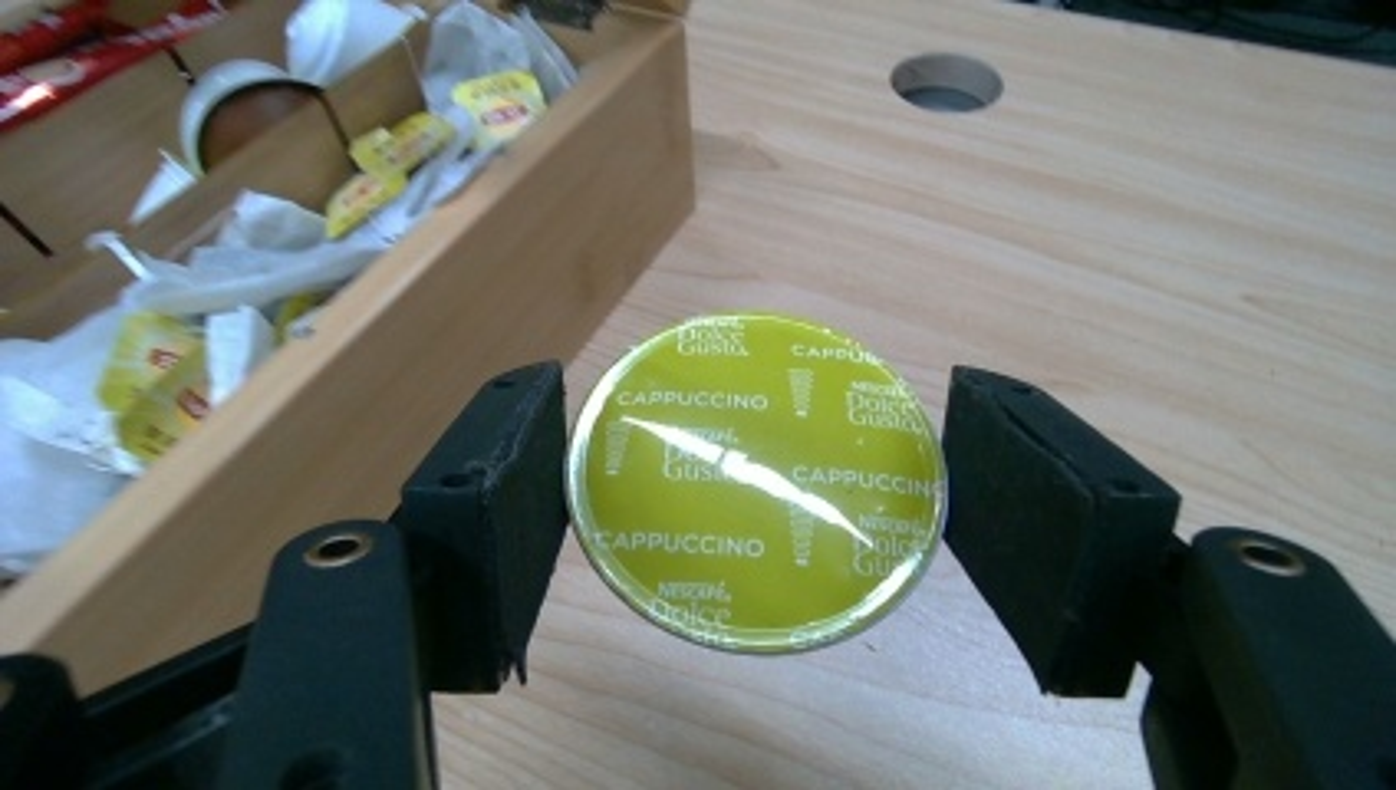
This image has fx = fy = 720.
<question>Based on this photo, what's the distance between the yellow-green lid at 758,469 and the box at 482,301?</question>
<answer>The 3D distance between the yellow-green lid at 758,469 and the box at 482,301 comes to 12.1 cm.</answer>
